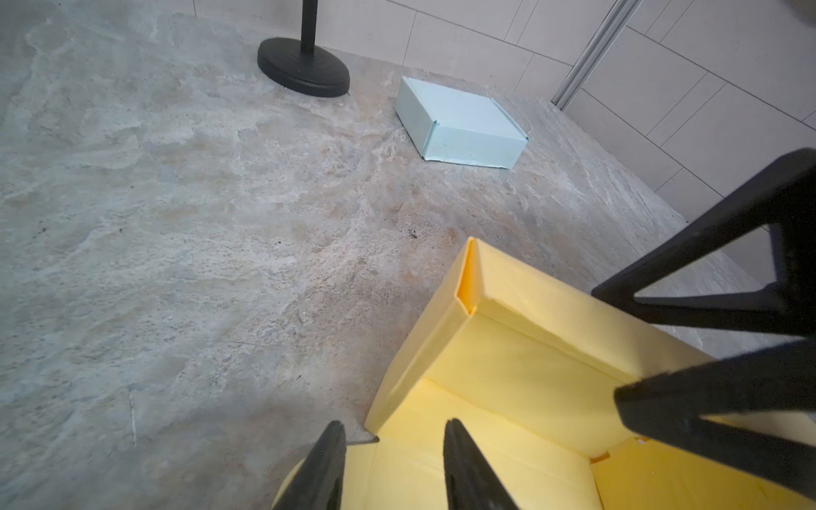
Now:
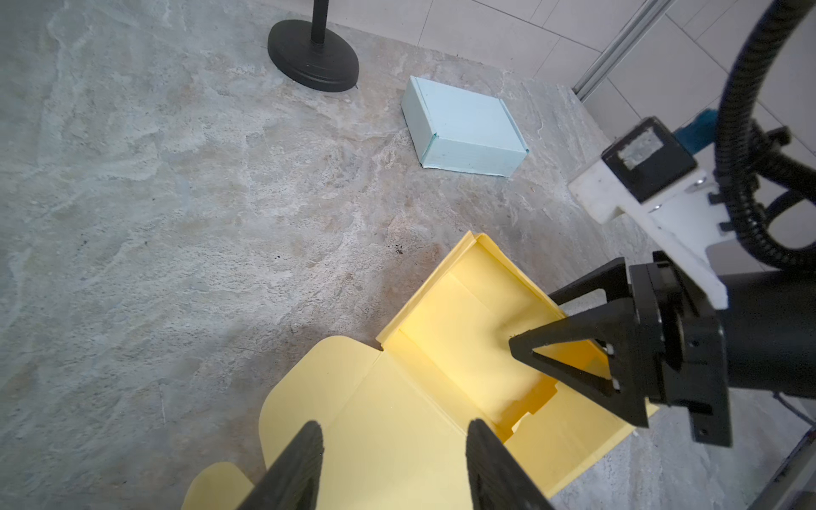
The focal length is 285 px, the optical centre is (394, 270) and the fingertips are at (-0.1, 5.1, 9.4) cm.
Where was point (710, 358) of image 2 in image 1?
out of view
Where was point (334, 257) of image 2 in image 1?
[342, 242]
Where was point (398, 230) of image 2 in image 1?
[409, 216]
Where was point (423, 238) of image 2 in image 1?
[436, 223]
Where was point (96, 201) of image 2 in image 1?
[62, 188]
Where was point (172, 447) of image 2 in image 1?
[145, 474]
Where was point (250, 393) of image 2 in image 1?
[251, 396]
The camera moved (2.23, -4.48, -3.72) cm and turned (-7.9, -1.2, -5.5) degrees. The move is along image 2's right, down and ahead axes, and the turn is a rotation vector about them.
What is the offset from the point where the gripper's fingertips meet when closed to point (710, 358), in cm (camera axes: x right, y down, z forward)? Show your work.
Match in image 1: out of view, so can't triangulate
Estimated depth ≈ 12.8 cm
Right of the camera ≈ 14.3 cm
Down from the camera ≈ 3.6 cm
From the fingertips = (right, down, depth) - fingertips = (14.3, 3.6, 12.8) - (-0.1, 5.1, 9.4) = (14.4, -1.5, 3.4) cm
Between the fingers? no
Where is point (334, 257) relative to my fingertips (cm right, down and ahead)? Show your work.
Match in image 1: (342, 242)
Lens distortion: small
Without the rotation = (342, 242) rotated by (7.9, 1.2, 5.5) degrees = (352, 197)
Parallax in y = 197 - 257 = -60 px
Pixels from centre = 197 - 270 = -73 px
Depth = (focal length · move down - pixels from centre · move ahead) / parallax = (285 · (-4.48) - (-73) · (-3.72)) / (-60) = (-1276.8 - 271.56) / (-60) = -1548.36 / (-60) = 25.8 cm
Right of the camera = (x - centre x) · depth / focal length = (334 - 394) · 25.8 / 285 = -5.4 cm
Down from the camera = (y - centre y) · depth / focal length = (257 - 270) · 25.8 / 285 = -1.2 cm
From the fingertips = (right, down, depth) - fingertips = (-5.4, -1.2, 25.8) - (-0.1, 5.1, 9.4) = (-5.3, -6.3, 16.4) cm
Between the fingers? no
